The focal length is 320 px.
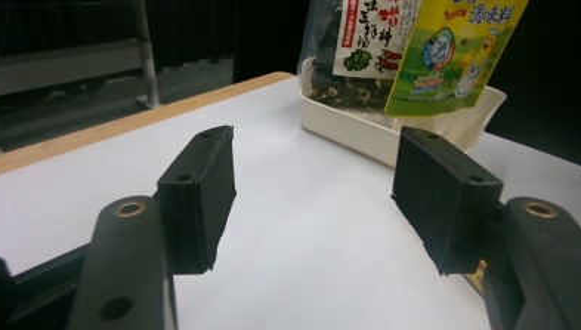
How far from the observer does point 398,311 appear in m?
0.24

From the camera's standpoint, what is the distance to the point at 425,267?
0.28 m

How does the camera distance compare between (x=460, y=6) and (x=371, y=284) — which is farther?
(x=460, y=6)

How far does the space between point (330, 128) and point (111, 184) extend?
0.858 ft

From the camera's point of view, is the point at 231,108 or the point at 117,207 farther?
the point at 231,108

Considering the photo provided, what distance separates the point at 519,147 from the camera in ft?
1.61

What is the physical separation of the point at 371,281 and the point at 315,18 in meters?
0.30

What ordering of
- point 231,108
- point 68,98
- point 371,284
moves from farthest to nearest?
1. point 68,98
2. point 231,108
3. point 371,284

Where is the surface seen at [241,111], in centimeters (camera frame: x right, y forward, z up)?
(-7.4, 49.0, 8.1)

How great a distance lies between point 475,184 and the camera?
0.07 m

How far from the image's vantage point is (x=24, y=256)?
245 mm

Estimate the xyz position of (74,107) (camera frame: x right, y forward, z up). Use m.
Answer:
(-1.197, 1.789, 0.320)

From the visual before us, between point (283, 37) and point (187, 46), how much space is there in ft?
4.14

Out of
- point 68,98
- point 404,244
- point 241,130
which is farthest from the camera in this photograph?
point 68,98

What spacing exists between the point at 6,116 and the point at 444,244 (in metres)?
2.15

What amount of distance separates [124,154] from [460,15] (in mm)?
388

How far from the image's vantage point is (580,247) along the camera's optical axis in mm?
60

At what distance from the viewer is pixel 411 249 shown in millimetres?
291

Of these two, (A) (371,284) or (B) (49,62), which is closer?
(A) (371,284)

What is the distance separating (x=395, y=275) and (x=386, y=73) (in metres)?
0.27

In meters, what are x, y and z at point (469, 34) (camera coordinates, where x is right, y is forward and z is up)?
(0.190, 0.335, 0.138)

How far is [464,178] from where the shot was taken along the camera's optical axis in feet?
0.25

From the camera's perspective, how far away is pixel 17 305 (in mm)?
62
